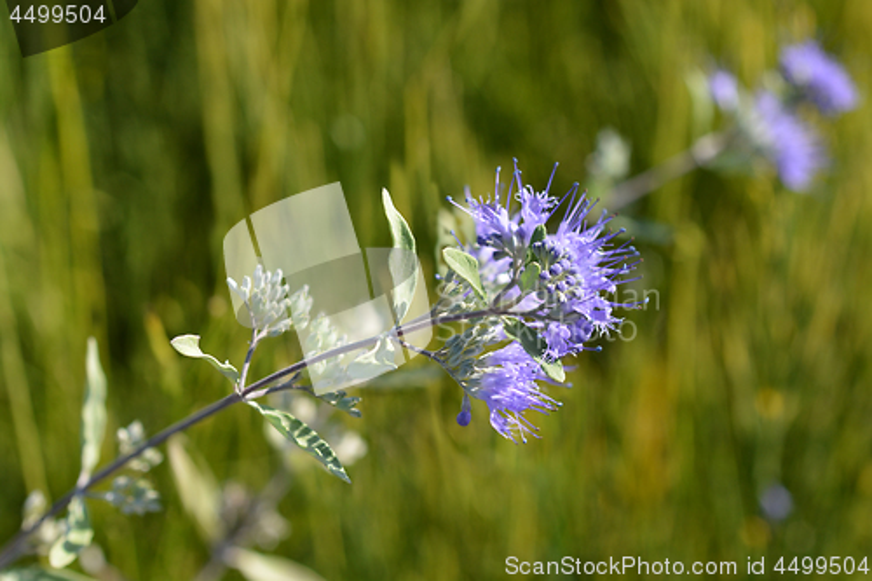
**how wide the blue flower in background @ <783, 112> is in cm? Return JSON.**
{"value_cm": 3.4}

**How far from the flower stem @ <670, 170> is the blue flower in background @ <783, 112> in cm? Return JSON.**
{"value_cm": 3.1}

